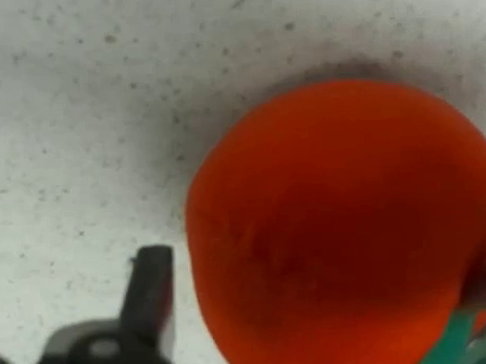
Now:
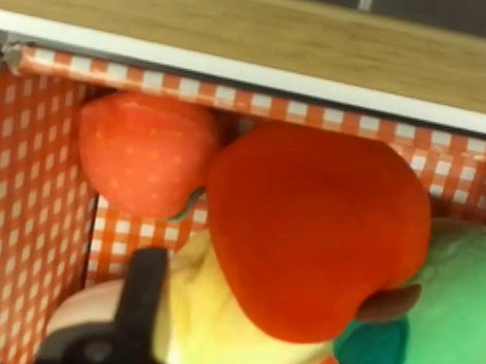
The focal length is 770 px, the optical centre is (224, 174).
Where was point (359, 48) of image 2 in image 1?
out of view
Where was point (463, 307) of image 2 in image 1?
out of view
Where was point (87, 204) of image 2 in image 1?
out of view
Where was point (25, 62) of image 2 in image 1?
out of view
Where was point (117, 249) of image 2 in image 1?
out of view
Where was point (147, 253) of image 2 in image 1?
on the gripper
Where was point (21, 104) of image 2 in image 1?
out of view
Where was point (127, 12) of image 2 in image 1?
out of view
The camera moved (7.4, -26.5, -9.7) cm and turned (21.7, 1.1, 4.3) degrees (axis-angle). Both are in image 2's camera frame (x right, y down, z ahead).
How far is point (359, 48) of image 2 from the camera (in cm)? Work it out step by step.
Same point in image 1: out of view, so can't triangulate
Estimated depth ≈ 19.2 cm
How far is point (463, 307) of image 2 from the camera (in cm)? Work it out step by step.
Same point in image 1: out of view, so can't triangulate
Estimated depth ≈ 27.4 cm
